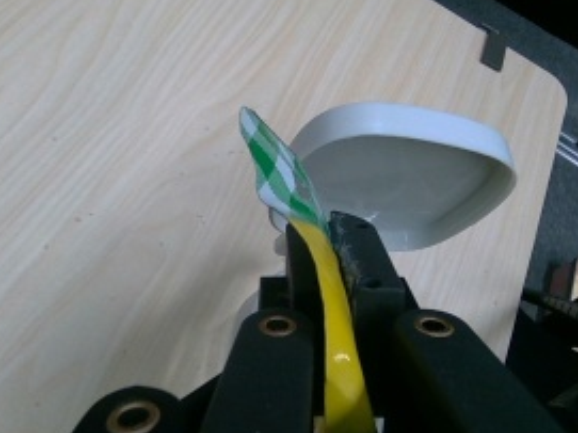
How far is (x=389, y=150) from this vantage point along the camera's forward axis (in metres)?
0.142

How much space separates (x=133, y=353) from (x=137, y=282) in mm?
40

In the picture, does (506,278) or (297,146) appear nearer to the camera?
(297,146)

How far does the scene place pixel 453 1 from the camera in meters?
1.381

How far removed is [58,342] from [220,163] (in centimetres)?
14.5

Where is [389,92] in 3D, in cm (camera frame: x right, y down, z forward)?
(8.1, -10.0, 37.4)

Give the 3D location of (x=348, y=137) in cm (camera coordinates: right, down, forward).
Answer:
(1.7, -2.2, 12.9)

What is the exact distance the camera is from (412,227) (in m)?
0.188

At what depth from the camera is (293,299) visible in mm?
88

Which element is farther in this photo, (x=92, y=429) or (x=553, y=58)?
(x=553, y=58)

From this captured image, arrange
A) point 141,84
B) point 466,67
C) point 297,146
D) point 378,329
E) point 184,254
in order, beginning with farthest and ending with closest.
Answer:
point 466,67 → point 141,84 → point 184,254 → point 297,146 → point 378,329

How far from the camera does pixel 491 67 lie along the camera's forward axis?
417mm

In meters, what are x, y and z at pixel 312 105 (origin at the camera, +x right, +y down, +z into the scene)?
(0.018, -0.083, 0.349)

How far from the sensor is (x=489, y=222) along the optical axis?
1.156ft

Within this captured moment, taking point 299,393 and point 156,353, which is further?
point 156,353

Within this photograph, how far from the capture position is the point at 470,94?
39.8cm

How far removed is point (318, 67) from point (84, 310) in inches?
9.60

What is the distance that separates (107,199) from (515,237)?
294 millimetres

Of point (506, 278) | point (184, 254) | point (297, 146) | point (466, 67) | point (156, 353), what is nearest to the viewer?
point (297, 146)

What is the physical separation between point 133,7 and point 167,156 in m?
0.125

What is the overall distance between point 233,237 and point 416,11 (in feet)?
0.917

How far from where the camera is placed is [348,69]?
37.2 centimetres

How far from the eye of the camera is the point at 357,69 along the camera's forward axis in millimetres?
374
